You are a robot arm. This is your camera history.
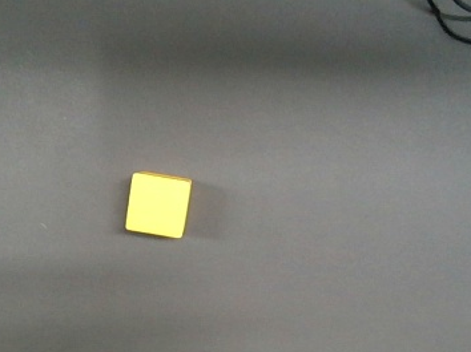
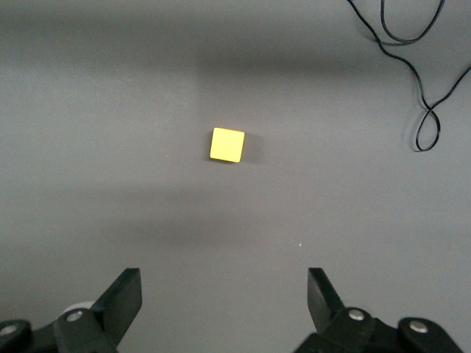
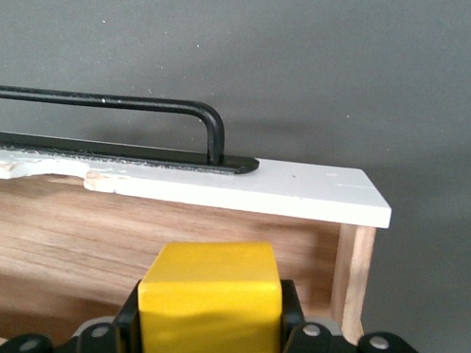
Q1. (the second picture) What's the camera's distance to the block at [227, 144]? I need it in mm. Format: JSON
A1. {"result_mm": 467}

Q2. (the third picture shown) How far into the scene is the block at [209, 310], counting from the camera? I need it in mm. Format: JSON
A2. {"result_mm": 126}

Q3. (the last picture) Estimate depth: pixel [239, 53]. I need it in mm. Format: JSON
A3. {"result_mm": 324}

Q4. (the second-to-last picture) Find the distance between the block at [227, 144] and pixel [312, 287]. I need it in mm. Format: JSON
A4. {"result_mm": 350}

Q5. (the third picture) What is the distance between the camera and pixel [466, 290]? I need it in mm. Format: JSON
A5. {"result_mm": 345}

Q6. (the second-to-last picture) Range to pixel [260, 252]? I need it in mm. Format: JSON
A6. {"result_mm": 552}

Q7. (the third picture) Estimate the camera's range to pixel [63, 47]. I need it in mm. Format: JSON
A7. {"result_mm": 344}

